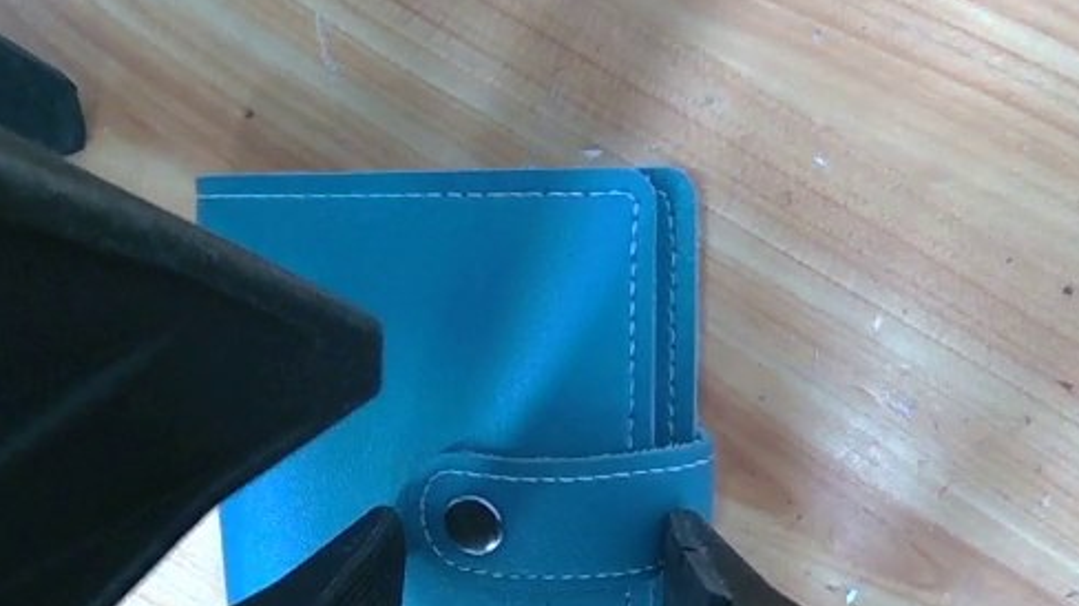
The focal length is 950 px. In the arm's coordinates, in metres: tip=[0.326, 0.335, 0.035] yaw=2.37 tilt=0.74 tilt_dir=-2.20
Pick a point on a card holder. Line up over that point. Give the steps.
Card holder: pixel (525, 439)
Where the gripper would land: (534, 535)
Offset right in the picture ~ 0.000 m
Offset up in the picture ~ 0.016 m
Picture right, in the arm's axes = (cos(yaw), sin(yaw)) = (cos(2.37), sin(2.37)) = (-0.717, 0.697)
Picture up, in the arm's axes = (-sin(yaw), cos(yaw)) = (-0.697, -0.717)
Move = offset right * picture right + offset up * picture up = 0.000 * (-0.717, 0.697) + 0.016 * (-0.697, -0.717) = (-0.011, -0.011) m
Goal = tip + move = (0.326, 0.335) + (-0.011, -0.011) = (0.315, 0.324) m
Distance to move = sqrt((-0.011)**2 + (-0.011)**2) = 0.016 m
Lined up to begin with (within 0.02 m)? 0.016 < 0.02, so yes
